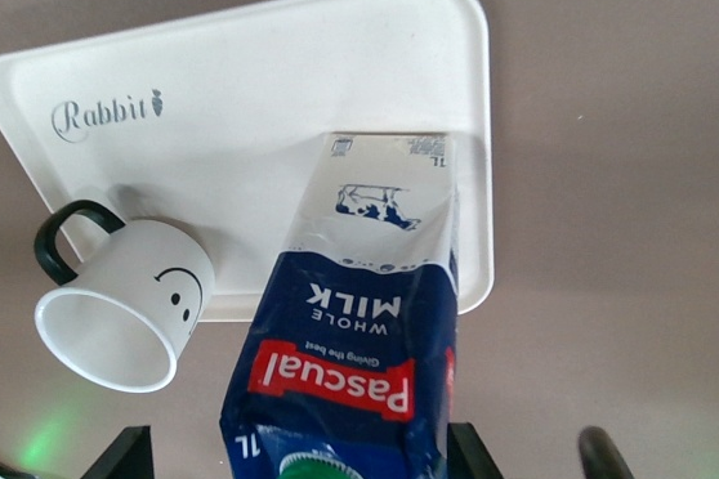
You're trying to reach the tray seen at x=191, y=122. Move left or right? left
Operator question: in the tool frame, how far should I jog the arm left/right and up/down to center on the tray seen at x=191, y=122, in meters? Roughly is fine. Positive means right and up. [-0.08, 0.12]
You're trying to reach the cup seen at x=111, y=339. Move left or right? left
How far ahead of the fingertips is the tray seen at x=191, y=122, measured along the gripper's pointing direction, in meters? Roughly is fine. 0.16
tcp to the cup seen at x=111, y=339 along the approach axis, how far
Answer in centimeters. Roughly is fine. 19
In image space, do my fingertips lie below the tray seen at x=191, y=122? yes
